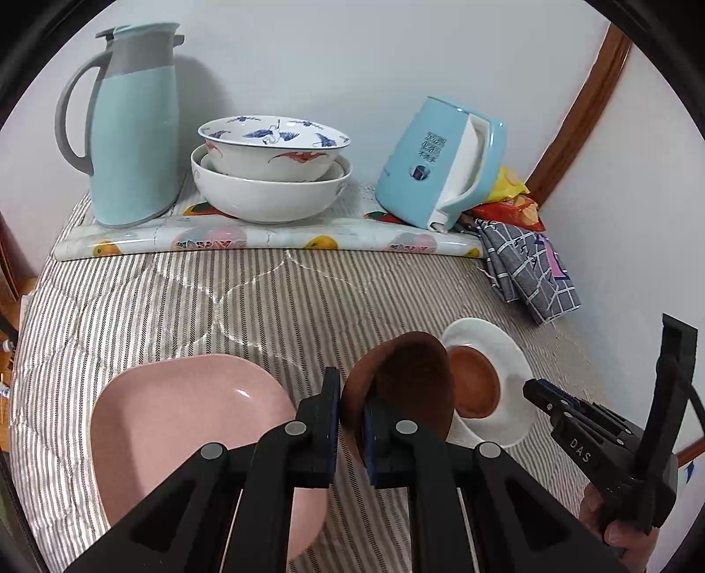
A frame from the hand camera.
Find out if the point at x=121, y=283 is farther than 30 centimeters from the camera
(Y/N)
N
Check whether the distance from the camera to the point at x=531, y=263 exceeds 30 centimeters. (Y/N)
Y
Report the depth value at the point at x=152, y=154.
The depth is 19.8 centimeters.
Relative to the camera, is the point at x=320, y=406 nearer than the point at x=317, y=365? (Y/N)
Y
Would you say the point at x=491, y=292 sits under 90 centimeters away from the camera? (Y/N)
Y
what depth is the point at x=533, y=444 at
Close to 23.4 centimeters.
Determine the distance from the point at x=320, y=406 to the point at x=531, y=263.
Around 46.9 centimeters, point to point.
